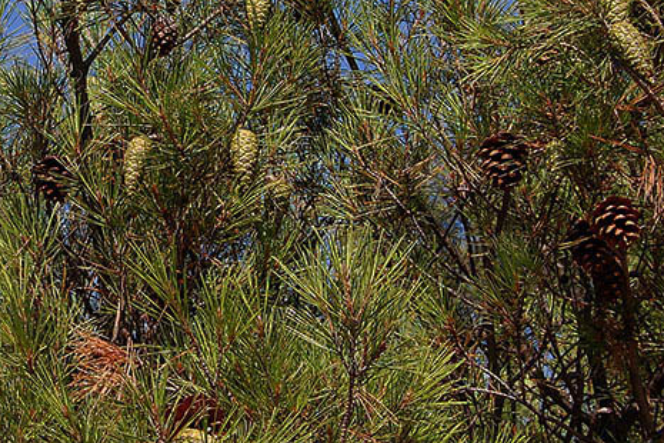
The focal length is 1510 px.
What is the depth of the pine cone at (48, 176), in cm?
249.8
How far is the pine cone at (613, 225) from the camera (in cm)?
218.2
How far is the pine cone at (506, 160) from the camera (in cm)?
231.2
